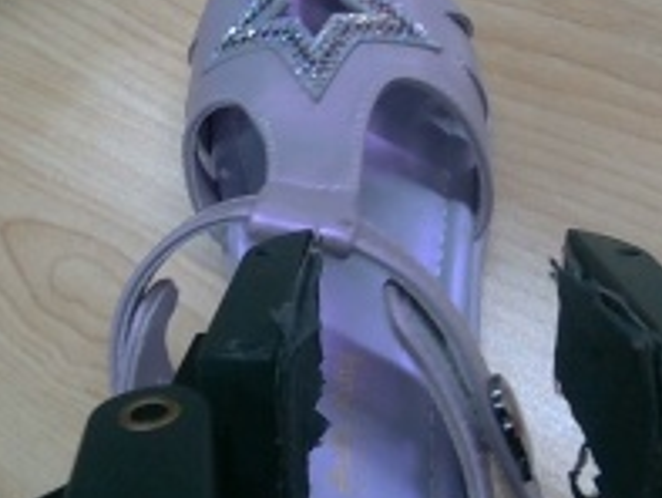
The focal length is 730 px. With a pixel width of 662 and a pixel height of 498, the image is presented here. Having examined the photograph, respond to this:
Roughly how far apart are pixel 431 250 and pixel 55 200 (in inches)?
4.10

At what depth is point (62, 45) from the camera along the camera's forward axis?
0.22 m

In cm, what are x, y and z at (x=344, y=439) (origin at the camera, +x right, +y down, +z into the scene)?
(0.3, 4.1, 15.9)

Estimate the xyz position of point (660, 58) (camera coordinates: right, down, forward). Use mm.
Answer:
(89, -51, 191)

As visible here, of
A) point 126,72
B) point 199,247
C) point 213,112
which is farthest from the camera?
point 126,72

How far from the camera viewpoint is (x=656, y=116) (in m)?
0.18

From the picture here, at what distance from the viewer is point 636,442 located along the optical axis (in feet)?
0.25

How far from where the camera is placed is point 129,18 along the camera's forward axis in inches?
8.86

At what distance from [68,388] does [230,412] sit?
0.385ft

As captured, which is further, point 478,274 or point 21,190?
point 21,190

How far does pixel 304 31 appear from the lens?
0.15m

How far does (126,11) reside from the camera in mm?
227

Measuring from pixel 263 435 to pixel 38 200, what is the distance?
0.492 ft

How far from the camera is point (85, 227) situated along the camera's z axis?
0.20 meters

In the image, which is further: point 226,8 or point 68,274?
point 68,274

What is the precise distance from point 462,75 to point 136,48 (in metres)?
0.11

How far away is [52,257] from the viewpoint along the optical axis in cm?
19.4

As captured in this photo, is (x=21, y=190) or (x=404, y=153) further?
(x=21, y=190)

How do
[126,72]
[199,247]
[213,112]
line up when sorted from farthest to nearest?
[126,72]
[199,247]
[213,112]

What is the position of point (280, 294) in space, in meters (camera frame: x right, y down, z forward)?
(-0.006, 0.005, 0.084)

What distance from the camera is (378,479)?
0.15 m

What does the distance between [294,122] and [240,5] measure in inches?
1.51
